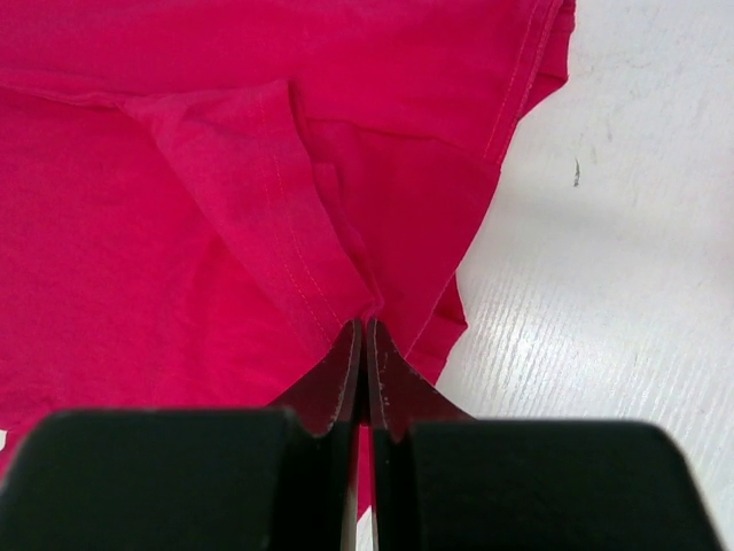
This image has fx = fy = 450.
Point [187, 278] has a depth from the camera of 0.251 m.
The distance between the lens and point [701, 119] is 0.217 m.
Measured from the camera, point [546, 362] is 0.227 m away.
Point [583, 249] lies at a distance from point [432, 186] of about 0.082 m.
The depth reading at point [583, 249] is 0.225 m.
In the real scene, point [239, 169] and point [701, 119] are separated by 0.227 m, point to point.
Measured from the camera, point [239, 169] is 0.217 m away.
